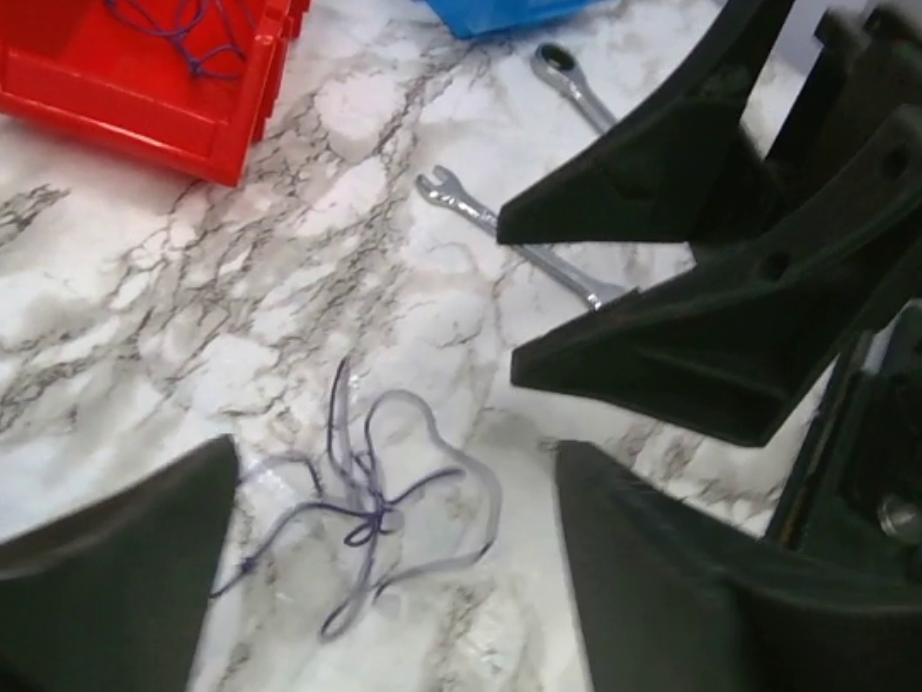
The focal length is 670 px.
claw tip to the wrench seen at x=446, y=192 distance:
266 mm
the red plastic bin seen at x=60, y=82 lateral position vs fingertips:
153 mm to the left
fingertips to the red plastic bin seen at x=60, y=82 along approach axis:
199 mm
